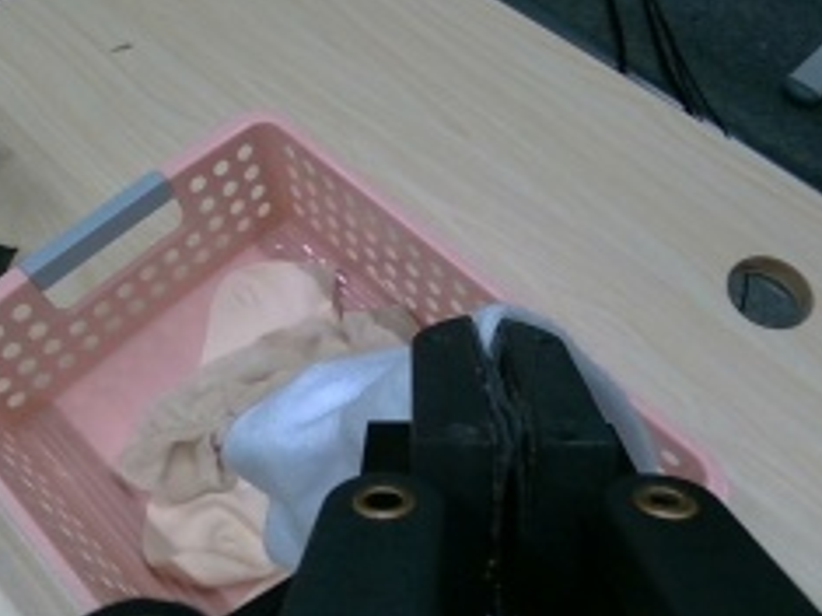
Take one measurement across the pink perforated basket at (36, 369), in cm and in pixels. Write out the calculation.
True span ≈ 21.5 cm
Opposite edges: (25, 538), (337, 169)
Span in the image = sqrt((337 - 25)^2 + (538 - 169)^2) = 483 px
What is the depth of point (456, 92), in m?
0.512
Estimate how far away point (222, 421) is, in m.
0.372
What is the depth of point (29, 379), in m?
0.379
